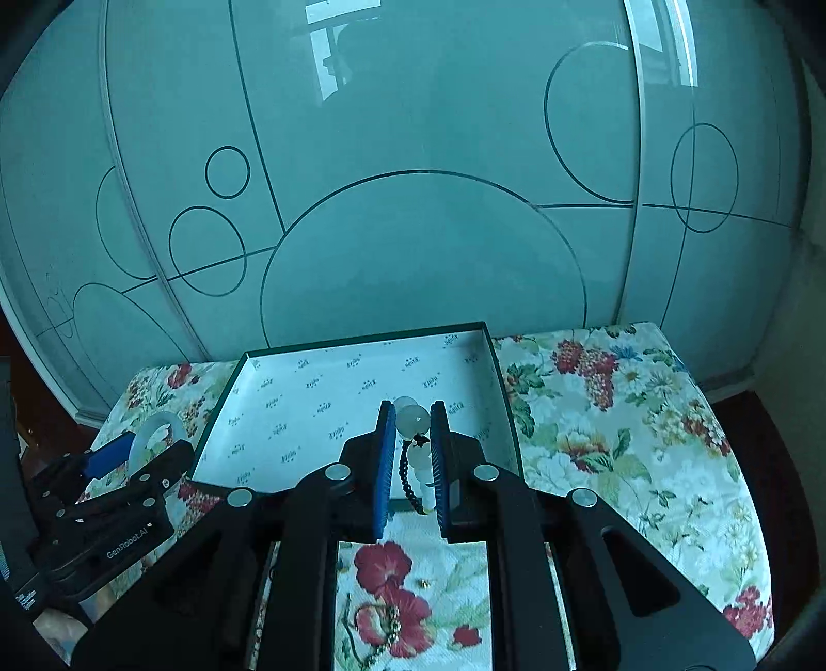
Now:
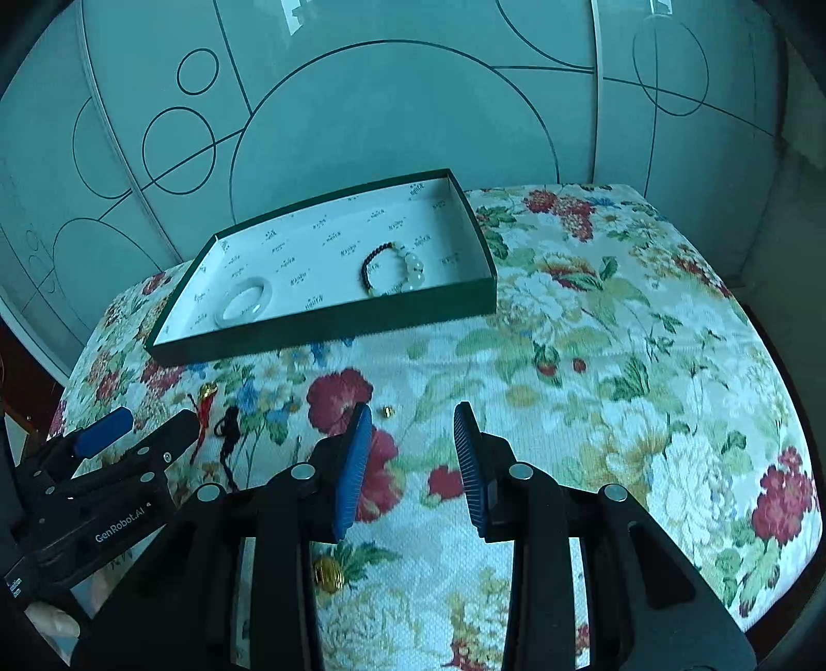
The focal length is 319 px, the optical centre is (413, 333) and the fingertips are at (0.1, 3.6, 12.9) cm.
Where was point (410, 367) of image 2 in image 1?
[443, 546]
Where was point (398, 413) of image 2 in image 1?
[432, 585]
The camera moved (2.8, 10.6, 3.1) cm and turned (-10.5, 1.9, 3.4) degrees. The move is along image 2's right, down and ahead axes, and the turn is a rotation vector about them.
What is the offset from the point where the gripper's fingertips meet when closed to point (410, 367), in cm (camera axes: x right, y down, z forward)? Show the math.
Match in image 1: (443, 546)
Lens distortion: too large to triangulate
Depth ≈ 21.2 cm
Right of the camera = (x - centre x) * depth / focal length = (410 - 413) * 21.2 / 319 = -0.2 cm
Down from the camera = (y - centre y) * depth / focal length = (367 - 333) * 21.2 / 319 = 2.3 cm
From the fingertips = (right, down, depth) - fingertips = (-0.2, 2.3, 21.2) - (0.1, 3.6, 12.9) = (-0.3, -1.3, 8.3) cm
Would the fingertips close on that exact spot? no
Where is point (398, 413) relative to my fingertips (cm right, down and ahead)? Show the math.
Match in image 1: (432, 585)
Lens distortion: too large to triangulate
Depth ≈ 19.1 cm
Right of the camera = (x - centre x) * depth / focal length = (398 - 413) * 19.1 / 319 = -0.9 cm
Down from the camera = (y - centre y) * depth / focal length = (413 - 333) * 19.1 / 319 = 4.8 cm
From the fingertips = (right, down, depth) - fingertips = (-0.9, 4.8, 19.1) - (0.1, 3.6, 12.9) = (-1.0, 1.2, 6.2) cm
Would the fingertips close on that exact spot? no
